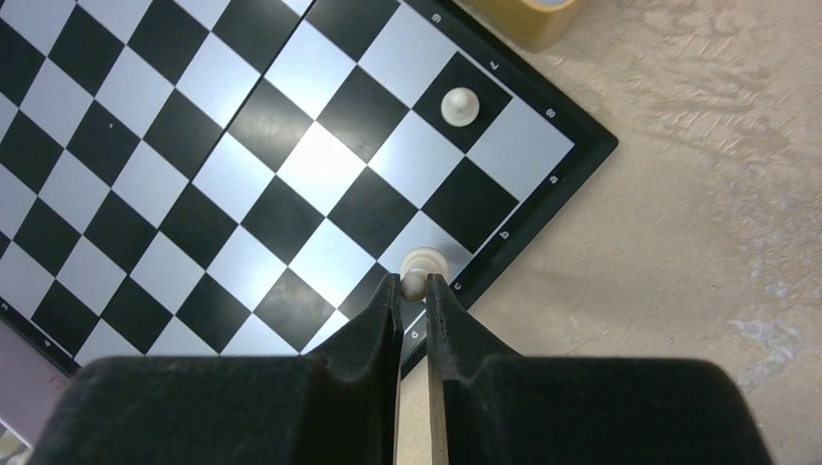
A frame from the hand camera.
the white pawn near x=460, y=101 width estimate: 1.6 cm
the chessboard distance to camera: 20.0 cm
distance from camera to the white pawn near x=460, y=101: 17.4 cm
